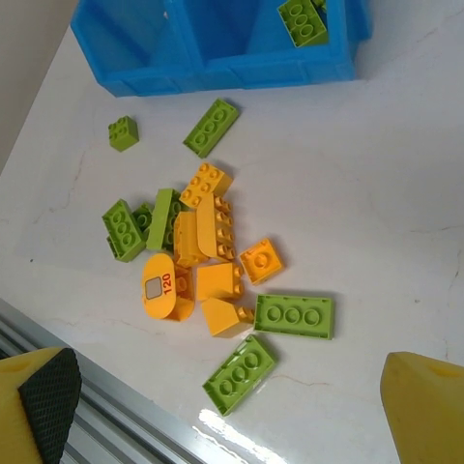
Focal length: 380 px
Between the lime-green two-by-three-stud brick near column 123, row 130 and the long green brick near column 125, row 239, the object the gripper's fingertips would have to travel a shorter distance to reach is the long green brick.
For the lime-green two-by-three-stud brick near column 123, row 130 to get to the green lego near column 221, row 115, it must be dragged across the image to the right.
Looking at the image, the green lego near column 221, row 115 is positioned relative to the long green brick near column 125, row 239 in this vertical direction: up.
